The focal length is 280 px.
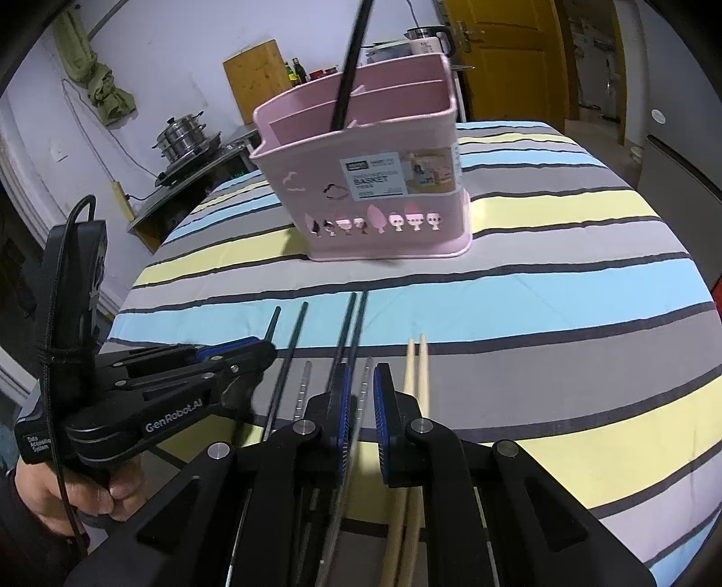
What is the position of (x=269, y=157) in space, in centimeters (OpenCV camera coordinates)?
(-6.2, -10.1, 16.6)

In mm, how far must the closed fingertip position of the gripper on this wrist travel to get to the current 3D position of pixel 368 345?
43

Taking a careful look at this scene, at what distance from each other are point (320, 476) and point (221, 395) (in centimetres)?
7.5

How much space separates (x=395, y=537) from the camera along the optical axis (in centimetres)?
9.7

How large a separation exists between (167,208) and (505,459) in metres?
1.61

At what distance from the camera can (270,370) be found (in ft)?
0.59

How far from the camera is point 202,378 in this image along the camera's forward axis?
11.6 cm

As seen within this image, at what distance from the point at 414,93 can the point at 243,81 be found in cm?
151.9

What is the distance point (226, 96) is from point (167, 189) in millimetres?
628

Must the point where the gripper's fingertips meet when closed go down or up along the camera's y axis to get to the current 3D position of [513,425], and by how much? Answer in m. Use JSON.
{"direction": "down", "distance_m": 0.024}

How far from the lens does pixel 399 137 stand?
13.6cm

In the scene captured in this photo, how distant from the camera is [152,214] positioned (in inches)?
44.27

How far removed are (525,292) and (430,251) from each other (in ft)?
0.26

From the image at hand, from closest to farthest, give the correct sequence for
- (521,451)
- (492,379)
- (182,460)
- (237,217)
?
(521,451) < (492,379) < (182,460) < (237,217)

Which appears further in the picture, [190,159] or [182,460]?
[190,159]

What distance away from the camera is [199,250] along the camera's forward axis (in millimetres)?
342

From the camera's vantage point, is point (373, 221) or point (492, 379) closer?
point (492, 379)

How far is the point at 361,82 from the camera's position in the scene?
17.9 centimetres

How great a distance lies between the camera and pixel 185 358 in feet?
0.54

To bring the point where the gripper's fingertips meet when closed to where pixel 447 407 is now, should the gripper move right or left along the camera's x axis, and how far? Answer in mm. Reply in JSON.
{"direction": "right", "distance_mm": 45}

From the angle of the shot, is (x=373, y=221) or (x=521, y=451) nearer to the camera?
(x=521, y=451)

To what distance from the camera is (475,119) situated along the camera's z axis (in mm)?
1161

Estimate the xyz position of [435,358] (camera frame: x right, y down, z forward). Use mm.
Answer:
(43, 31, 151)

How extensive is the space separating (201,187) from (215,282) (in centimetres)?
119.4

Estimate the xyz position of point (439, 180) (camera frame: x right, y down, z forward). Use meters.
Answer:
(0.050, -0.076, 0.155)

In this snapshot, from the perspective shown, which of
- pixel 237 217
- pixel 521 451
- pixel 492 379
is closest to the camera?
pixel 521 451

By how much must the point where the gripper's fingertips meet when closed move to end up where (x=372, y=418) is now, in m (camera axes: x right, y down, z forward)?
(0.006, 0.026, 0.012)
